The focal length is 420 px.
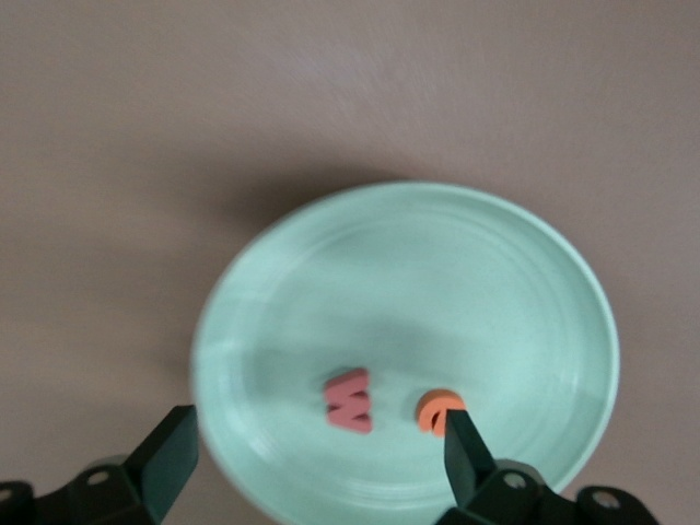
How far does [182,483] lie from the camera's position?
136mm

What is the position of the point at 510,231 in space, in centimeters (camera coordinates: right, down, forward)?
(7.1, -1.5, 19.0)

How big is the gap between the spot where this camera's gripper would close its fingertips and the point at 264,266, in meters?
0.070

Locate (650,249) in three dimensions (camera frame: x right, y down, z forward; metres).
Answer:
(0.146, -0.007, 0.206)

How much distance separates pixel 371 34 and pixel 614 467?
0.874 feet

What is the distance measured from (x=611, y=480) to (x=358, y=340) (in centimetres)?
17.5

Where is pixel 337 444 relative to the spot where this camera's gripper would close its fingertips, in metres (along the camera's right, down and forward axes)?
(0.002, 0.039, 0.066)

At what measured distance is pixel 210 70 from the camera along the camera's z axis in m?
0.185

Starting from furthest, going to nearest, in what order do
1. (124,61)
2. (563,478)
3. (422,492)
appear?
(422,492), (563,478), (124,61)

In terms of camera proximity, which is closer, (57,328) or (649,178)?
(649,178)

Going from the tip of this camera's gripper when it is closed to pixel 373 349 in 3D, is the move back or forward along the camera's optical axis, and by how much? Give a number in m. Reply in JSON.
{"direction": "forward", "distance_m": 0.052}

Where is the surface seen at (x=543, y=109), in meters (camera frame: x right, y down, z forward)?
(0.085, -0.069, 0.189)

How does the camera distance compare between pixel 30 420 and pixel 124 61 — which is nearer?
pixel 124 61

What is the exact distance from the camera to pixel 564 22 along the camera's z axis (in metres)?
0.178

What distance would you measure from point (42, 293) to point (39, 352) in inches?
1.37

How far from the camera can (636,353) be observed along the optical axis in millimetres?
222

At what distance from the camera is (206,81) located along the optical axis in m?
0.187

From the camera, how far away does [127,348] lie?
224mm

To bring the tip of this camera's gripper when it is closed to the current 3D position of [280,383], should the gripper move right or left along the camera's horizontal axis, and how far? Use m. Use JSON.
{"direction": "left", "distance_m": 0.027}

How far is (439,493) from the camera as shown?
234 mm

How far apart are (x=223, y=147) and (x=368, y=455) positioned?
0.177 metres

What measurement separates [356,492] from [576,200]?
19.2cm

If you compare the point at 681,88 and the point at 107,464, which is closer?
the point at 107,464

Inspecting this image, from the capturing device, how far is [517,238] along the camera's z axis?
0.192 m

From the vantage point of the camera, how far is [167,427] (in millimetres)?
131

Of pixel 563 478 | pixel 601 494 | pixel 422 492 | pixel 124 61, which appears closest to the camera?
pixel 601 494

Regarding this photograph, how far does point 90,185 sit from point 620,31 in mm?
248
